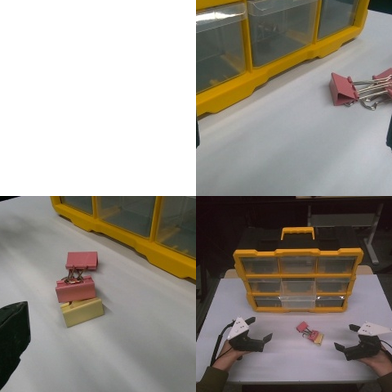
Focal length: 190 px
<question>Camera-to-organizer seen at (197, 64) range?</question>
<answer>Seen from the camera, the organizer seen at (197, 64) lies at a depth of 178 millimetres.</answer>
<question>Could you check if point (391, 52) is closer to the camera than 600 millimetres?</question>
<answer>yes</answer>
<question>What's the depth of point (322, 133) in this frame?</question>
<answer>The camera is separated from point (322, 133) by 203 millimetres.</answer>
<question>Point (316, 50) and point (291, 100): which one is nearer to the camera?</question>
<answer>Between point (316, 50) and point (291, 100), the one that comes first in depth is point (291, 100).</answer>
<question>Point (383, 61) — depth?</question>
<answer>Relative to the camera, point (383, 61) sits at a depth of 326 millimetres.</answer>
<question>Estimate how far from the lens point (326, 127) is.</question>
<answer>The range from the camera to point (326, 127) is 210 millimetres.</answer>
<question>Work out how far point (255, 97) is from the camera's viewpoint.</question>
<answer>From the viewpoint of this photo, point (255, 97) is 237 millimetres away.</answer>
